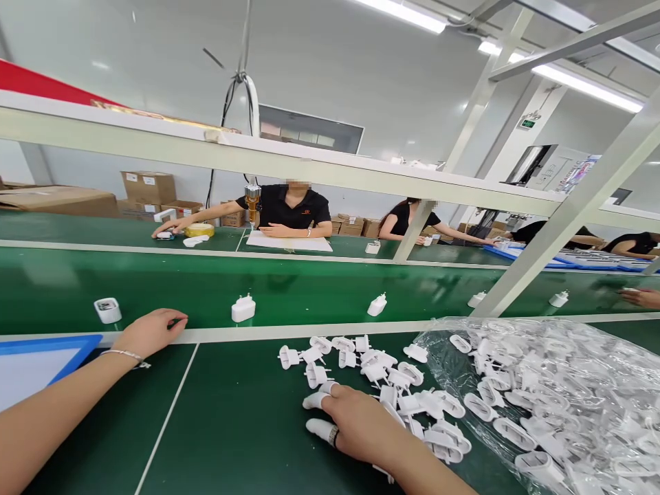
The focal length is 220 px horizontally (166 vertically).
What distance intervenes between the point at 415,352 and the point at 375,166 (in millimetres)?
468

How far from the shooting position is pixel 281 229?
1.083 metres

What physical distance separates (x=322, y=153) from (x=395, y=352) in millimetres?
528

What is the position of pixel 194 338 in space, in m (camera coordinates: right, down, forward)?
(-0.257, 0.227, 0.408)

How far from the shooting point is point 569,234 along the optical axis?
470mm

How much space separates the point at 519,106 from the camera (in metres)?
3.593

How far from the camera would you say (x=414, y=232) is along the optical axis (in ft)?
2.992

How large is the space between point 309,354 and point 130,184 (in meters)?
4.238

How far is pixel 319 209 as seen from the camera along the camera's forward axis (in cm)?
127.9

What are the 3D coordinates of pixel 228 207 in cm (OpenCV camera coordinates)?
(-55.0, -28.7, 118.1)

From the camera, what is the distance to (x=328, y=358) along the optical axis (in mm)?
415

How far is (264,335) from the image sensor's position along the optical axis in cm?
44.8

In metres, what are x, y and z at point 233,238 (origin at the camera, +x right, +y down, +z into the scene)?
(-0.441, -0.059, 0.999)

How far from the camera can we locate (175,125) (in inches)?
10.22

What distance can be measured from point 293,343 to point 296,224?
997 millimetres

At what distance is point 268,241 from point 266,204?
1.425 ft

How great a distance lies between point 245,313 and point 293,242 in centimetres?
59.4

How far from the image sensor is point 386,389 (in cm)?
35.5
